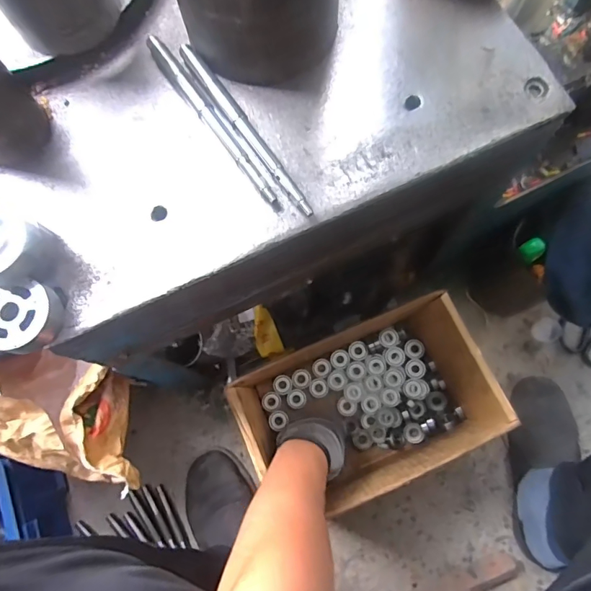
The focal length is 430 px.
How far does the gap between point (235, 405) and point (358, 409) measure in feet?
0.803

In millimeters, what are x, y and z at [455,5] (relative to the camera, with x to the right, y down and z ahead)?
(140, -255, 380)

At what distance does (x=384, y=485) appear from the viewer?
508mm

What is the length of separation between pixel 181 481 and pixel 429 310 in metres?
0.469

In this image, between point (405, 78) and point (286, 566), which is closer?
point (286, 566)

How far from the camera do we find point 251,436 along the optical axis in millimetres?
517

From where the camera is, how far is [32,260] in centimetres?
30.2

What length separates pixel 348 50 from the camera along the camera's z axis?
37.4 cm

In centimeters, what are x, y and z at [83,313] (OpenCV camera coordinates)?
(-15.7, 1.3, 32.1)

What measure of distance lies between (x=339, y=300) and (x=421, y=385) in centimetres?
18.6

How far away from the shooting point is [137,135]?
0.360m

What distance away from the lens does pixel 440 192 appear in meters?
0.562

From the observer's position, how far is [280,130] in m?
0.350

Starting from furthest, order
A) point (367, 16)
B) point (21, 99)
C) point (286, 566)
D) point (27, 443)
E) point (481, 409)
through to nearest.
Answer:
point (481, 409) > point (27, 443) > point (367, 16) > point (21, 99) > point (286, 566)

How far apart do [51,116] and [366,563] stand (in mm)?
699

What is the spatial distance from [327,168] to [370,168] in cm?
3.4

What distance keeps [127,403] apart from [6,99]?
37.7 cm

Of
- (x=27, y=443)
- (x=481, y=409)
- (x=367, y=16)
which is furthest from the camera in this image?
(x=481, y=409)

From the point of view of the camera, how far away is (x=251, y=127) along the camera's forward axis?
34.5 cm

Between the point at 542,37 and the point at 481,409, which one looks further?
the point at 481,409

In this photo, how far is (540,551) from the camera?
0.587 meters

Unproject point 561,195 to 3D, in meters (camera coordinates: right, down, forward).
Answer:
(0.368, -0.138, 0.597)

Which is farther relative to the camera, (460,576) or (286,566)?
(460,576)
